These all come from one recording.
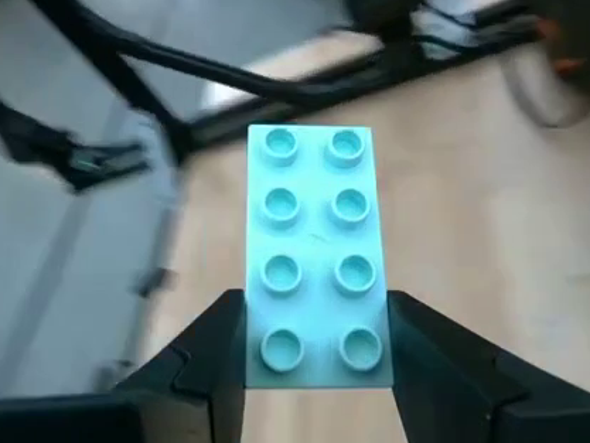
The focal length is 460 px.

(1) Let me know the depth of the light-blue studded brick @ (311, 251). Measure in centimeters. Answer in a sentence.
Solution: Measured from the camera, the light-blue studded brick @ (311, 251) is 10.7 cm away.
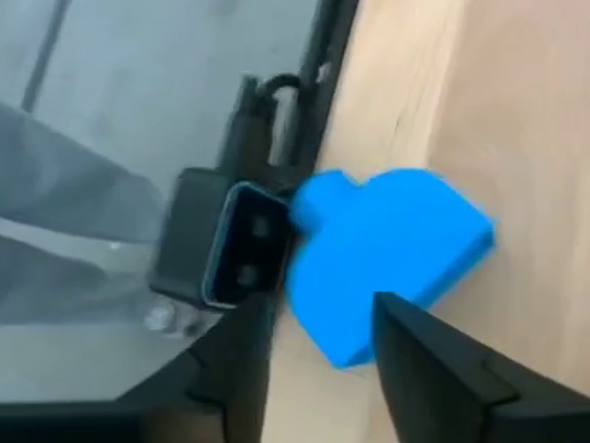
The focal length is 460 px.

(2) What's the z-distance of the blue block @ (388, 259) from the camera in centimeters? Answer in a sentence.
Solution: The blue block @ (388, 259) is at a depth of 13.3 cm.
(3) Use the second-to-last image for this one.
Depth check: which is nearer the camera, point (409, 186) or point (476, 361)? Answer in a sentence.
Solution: Of the two, point (409, 186) and point (476, 361), the one nearest the camera is point (476, 361).
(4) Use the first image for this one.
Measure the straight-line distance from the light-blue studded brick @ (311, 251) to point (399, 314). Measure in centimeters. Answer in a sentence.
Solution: Going straight from the light-blue studded brick @ (311, 251) to point (399, 314) covers 2.6 cm.
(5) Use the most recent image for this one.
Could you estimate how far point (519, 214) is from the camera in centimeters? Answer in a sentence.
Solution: The depth of point (519, 214) is 15.5 cm.
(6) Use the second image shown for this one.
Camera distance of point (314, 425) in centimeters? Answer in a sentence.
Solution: Point (314, 425) lies at roughly 16.9 cm from the camera.
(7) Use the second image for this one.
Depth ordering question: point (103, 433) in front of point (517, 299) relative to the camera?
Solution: yes
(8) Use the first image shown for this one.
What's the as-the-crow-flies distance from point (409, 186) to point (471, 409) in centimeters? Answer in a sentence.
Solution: The distance from point (409, 186) to point (471, 409) is 47.2 cm.
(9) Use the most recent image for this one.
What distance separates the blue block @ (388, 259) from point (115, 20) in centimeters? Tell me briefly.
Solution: Straight-line distance, the blue block @ (388, 259) to point (115, 20): 169.1 cm.
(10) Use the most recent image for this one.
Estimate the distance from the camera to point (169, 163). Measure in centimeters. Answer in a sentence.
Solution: Point (169, 163) has a depth from the camera of 129.3 cm.
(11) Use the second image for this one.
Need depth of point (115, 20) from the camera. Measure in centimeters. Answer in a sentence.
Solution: Seen from the camera, point (115, 20) lies at a depth of 153.8 cm.
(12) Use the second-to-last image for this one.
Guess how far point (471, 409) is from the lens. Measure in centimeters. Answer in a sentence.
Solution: Point (471, 409) lies at roughly 6.4 cm from the camera.
